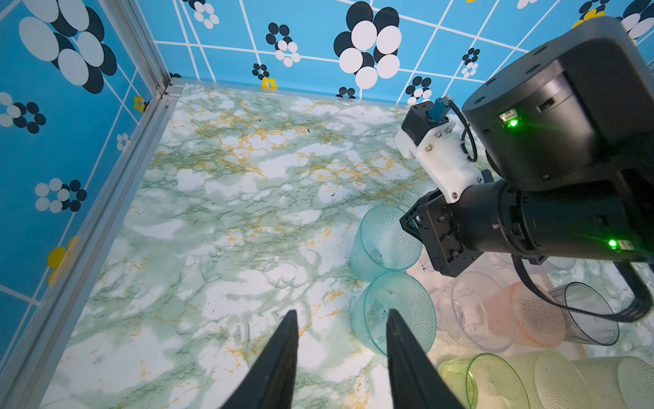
[INFO] front-most of the point at column 327, row 379, the point at column 306, row 216: the point at column 327, row 379
[INFO] d_depth(the point at column 172, row 63, the point at column 570, row 313): 197 millimetres
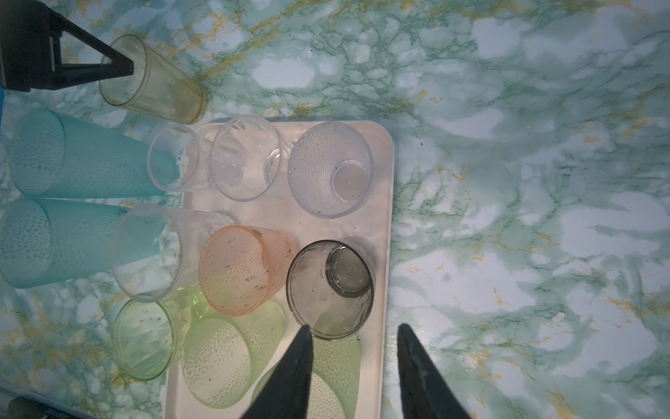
[INFO] front-most of the point at column 615, row 382, the point at column 196, row 36: the point at column 615, row 382
[INFO] d_depth(the point at column 353, row 53, the point at column 273, row 378): 212 millimetres
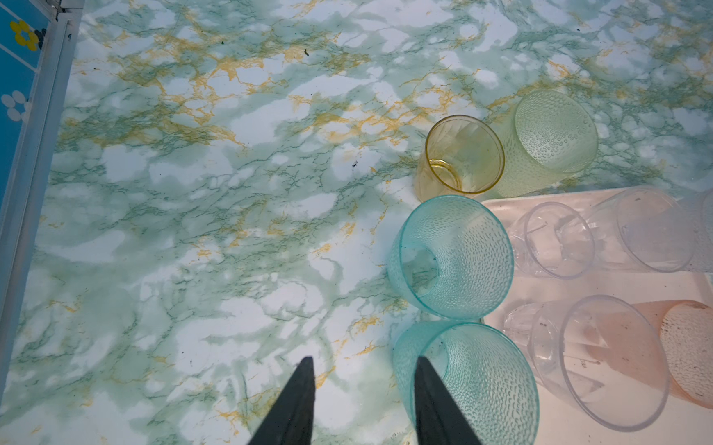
[INFO] front-most of the point at column 187, row 398, the point at column 40, row 89: the point at column 187, row 398
[INFO] d_depth(the point at column 324, row 12, the point at column 510, row 387): 184 millimetres
